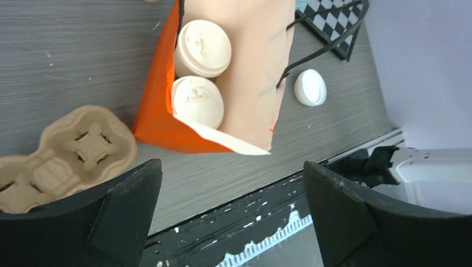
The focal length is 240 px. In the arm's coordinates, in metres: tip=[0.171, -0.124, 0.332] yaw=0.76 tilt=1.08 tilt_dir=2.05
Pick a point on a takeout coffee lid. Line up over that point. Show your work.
Takeout coffee lid: at (203, 44)
Going straight down, the gripper lands at: (151, 166)
Offset right in the picture ≈ 0.048 m
Offset up in the picture ≈ 0.181 m
Picture right, in the arm's axes = (cos(yaw), sin(yaw)) = (cos(0.76), sin(0.76)) = (0.725, 0.689)
Picture up, in the arm's axes = (-sin(yaw), cos(yaw)) = (-0.689, 0.725)
Move = offset right × picture right + offset up × picture up = 0.048 × (0.725, 0.689) + 0.181 × (-0.689, 0.725) = (-0.090, 0.164) m
New position = tip + move = (0.171, -0.124) + (-0.090, 0.164) = (0.081, 0.040) m
Distance to move = √((-0.090)² + 0.164²) = 0.187 m
Lined up to begin with (within 0.02 m)? 0.187 ≥ 0.02, so no
